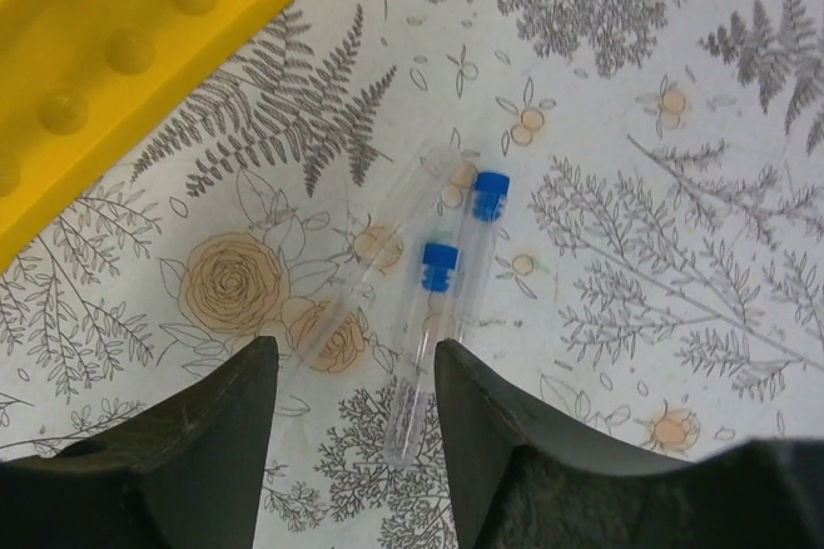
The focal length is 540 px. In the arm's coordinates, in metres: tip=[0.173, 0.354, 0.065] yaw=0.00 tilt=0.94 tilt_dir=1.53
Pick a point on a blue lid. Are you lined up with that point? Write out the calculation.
Blue lid: at (440, 253)
Spot straight below the gripper: (348, 344)
Offset right in the picture ≈ 0.034 m
Offset up in the picture ≈ 0.034 m
Picture right, in the arm's axes = (cos(yaw), sin(yaw)) = (cos(0.00), sin(0.00)) = (1.000, 0.000)
Picture up, in the arm's axes = (-sin(yaw), cos(yaw)) = (0.000, 1.000)
Move = offset right × picture right + offset up × picture up = 0.034 × (1.000, 0.000) + 0.034 × (0.000, 1.000) = (0.034, 0.034) m
Target = tip + move = (0.173, 0.354) + (0.034, 0.034) = (0.207, 0.388) m
Distance to move = √(0.034² + 0.034²) = 0.048 m
Lined up (within 0.02 m)? 0.048 ≥ 0.02, so no
